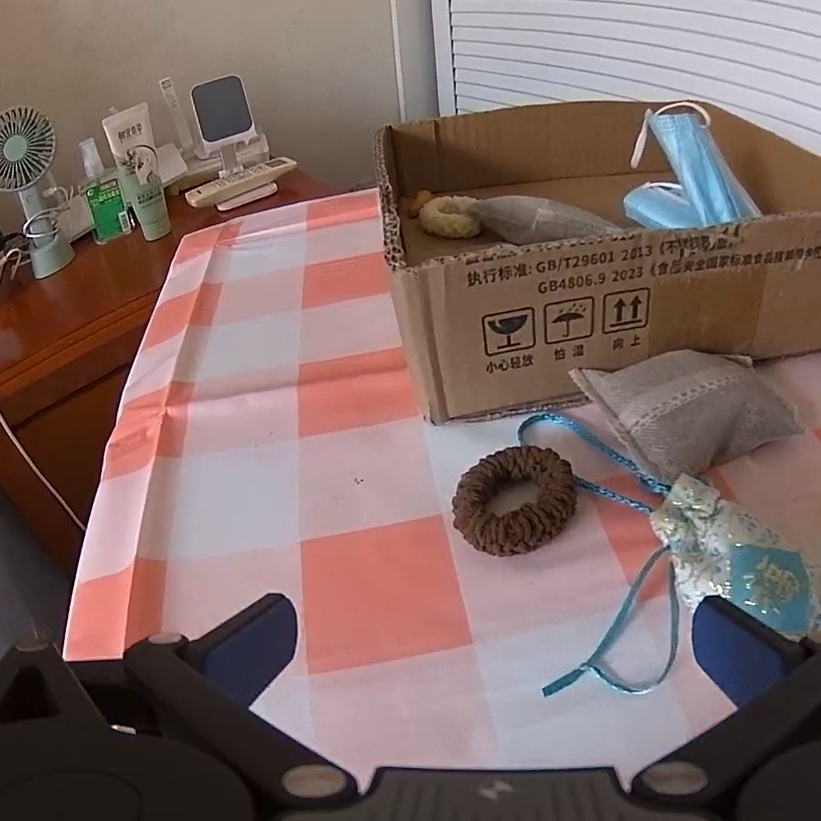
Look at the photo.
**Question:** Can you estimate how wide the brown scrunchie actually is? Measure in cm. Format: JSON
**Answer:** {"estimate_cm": 4.3}

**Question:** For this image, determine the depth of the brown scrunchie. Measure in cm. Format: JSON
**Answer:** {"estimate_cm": 20.9}

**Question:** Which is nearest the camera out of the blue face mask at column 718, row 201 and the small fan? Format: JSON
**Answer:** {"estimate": "blue face mask"}

